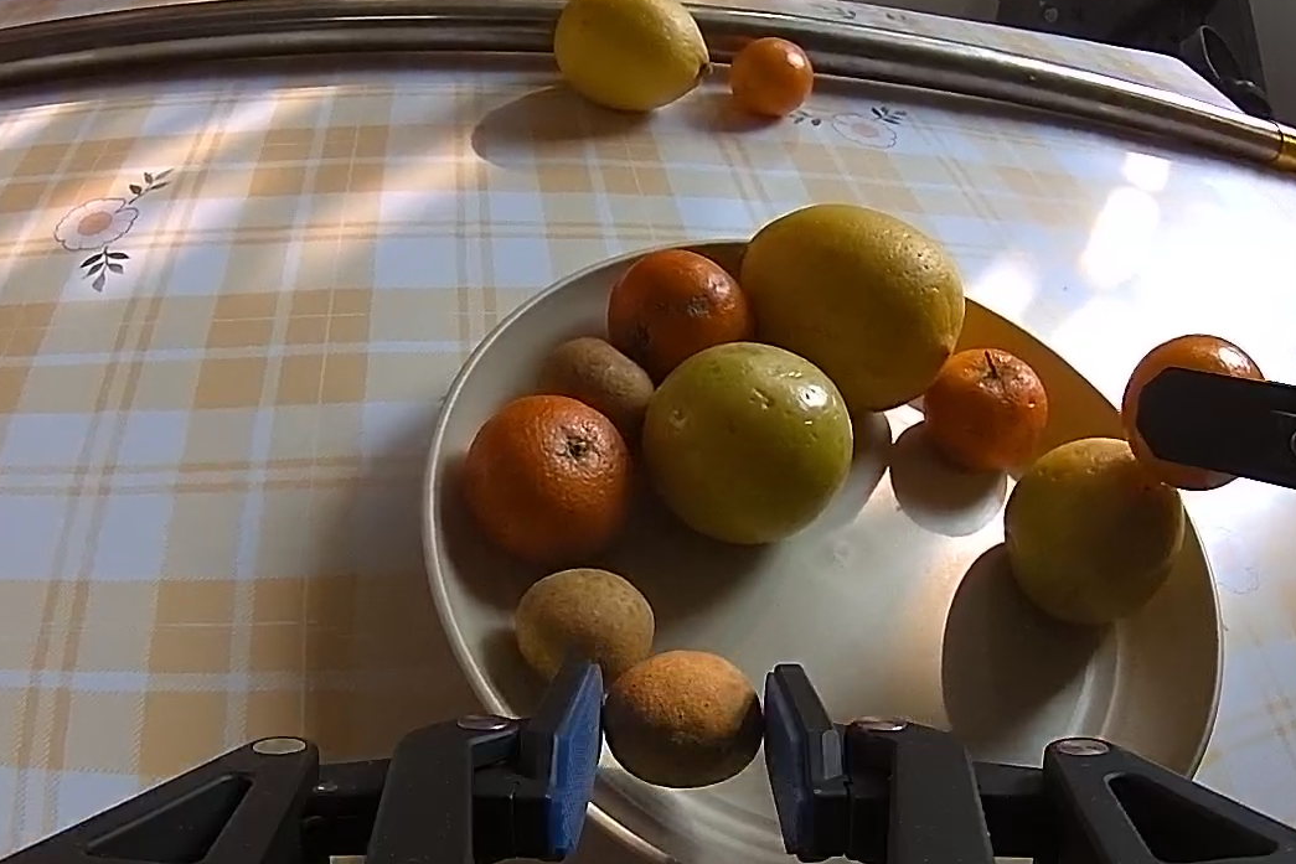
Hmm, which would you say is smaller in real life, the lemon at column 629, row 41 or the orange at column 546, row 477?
orange
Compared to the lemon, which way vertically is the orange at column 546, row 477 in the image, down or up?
down
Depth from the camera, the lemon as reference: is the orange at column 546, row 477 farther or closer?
closer
